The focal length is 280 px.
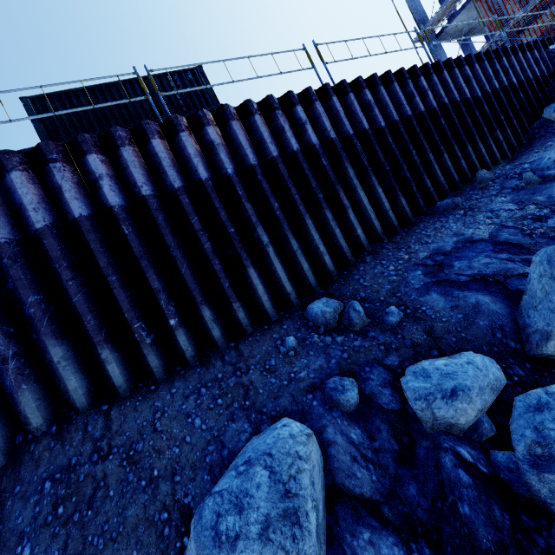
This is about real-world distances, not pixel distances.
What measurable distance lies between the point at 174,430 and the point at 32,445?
6.05ft

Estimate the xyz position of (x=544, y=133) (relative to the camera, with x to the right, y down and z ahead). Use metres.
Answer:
(7.72, -4.15, 8.03)

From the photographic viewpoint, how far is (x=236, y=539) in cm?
192

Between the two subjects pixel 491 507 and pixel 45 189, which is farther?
pixel 45 189

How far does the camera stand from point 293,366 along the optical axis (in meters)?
3.94

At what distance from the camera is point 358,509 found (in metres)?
2.59

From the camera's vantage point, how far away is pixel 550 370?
9.51 ft

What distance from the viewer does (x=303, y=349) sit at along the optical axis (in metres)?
4.15

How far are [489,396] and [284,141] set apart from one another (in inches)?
206

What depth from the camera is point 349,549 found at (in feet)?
7.67

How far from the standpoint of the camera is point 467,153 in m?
7.44

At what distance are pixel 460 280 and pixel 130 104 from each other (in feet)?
37.5

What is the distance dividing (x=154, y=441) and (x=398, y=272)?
4386 mm

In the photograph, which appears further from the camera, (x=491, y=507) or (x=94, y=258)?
(x=94, y=258)

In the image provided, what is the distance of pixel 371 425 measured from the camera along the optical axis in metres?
3.11

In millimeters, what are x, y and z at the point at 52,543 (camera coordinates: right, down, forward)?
(-2274, 2686, 2805)

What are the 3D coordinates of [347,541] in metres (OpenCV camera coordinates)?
(0.60, 2.27, 2.39)

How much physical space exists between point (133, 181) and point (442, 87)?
8.42 m

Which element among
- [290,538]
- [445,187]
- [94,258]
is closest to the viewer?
[290,538]

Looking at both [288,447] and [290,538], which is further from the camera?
[288,447]

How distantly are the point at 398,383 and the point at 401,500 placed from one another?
1.14m

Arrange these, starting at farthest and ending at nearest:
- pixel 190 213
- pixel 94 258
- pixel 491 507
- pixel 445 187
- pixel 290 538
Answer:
pixel 445 187 > pixel 190 213 > pixel 94 258 > pixel 491 507 > pixel 290 538

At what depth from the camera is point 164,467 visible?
3.15 metres
